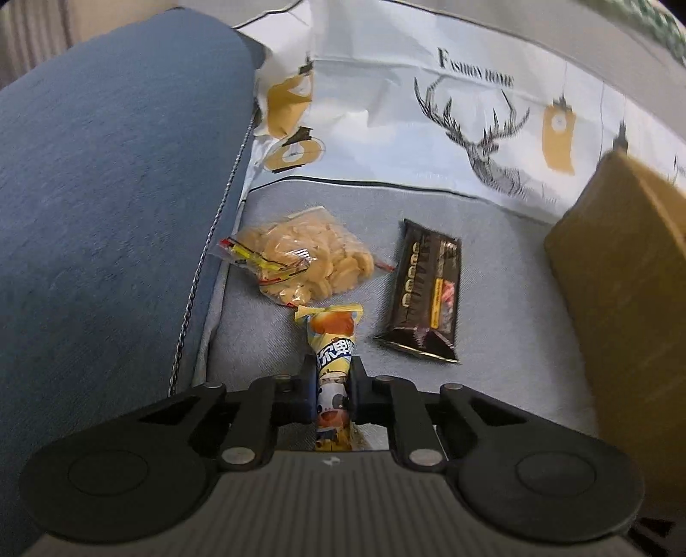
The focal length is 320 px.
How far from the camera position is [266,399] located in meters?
0.085

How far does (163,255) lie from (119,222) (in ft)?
0.116

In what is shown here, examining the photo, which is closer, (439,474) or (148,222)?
(439,474)

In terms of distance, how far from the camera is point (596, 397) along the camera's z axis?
18.1 cm

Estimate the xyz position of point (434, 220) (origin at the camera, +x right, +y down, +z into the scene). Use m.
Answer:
(0.087, -0.059, 0.261)

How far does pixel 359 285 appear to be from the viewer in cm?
22.1

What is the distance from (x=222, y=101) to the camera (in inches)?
7.32

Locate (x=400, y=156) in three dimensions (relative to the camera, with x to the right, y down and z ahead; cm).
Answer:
(7.1, -14.1, 31.5)

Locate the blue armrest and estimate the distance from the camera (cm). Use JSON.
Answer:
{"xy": [107, 193], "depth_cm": 8.8}

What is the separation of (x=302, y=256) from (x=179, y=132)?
9.5 centimetres

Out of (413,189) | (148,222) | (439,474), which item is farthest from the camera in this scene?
(413,189)

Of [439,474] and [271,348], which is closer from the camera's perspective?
[439,474]

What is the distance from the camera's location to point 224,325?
0.199m

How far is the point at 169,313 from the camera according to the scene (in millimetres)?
136

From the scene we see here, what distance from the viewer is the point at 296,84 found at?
28.6cm

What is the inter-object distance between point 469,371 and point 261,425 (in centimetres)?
16.3

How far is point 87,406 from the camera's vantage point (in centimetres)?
6.9

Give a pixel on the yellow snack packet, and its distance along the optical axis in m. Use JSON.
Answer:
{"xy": [332, 364], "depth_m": 0.134}

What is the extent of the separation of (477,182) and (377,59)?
0.191 metres
